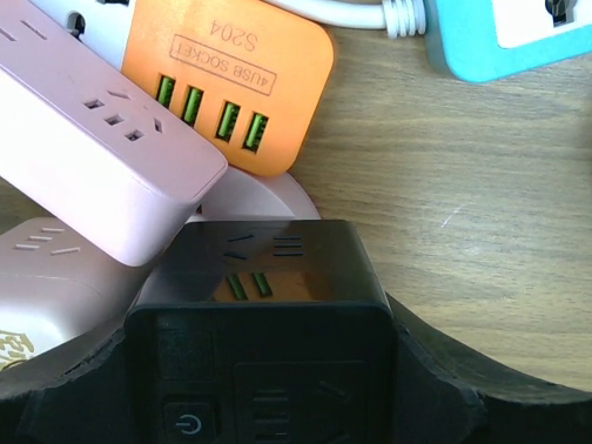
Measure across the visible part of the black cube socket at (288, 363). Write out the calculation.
Physical size ≈ 6.0 cm
Edge pixels: (129, 363), (391, 363)
Size in pixels = 391 - 129 = 262 px
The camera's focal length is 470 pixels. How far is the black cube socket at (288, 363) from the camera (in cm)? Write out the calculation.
Distance = focal length * physical size / size in pixels = 470 * 6.0 / 262 = 10.8 cm
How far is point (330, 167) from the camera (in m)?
0.18
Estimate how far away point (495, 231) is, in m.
0.18
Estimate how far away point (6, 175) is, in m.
0.11
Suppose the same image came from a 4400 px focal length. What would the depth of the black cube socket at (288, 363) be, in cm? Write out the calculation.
Distance = focal length * physical size / size in pixels = 4400 * 6.0 / 262 = 100.8 cm
